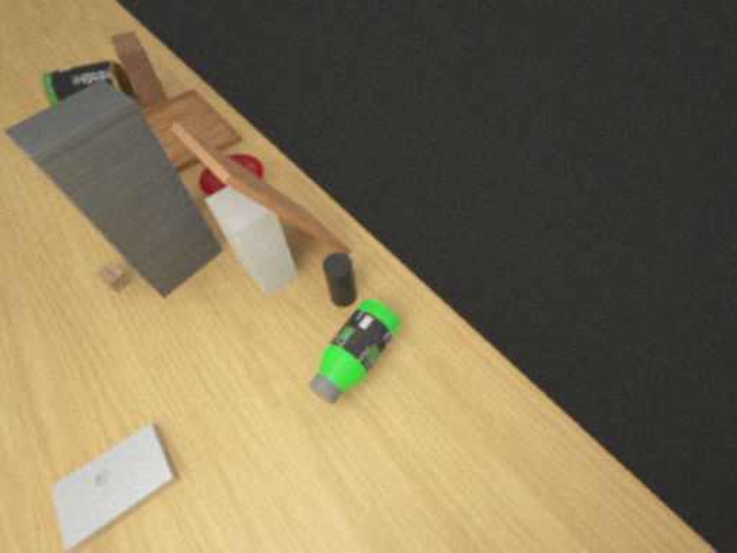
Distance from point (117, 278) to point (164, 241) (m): 0.094 m
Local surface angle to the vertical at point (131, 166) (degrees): 0 degrees
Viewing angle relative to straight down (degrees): 34 degrees
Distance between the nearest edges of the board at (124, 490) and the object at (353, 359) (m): 0.135 m
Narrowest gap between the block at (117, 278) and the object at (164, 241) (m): 0.009 m
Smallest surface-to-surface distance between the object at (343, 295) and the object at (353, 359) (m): 0.018 m
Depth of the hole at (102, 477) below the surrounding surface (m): 0.004 m
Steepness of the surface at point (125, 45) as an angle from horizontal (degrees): 1 degree
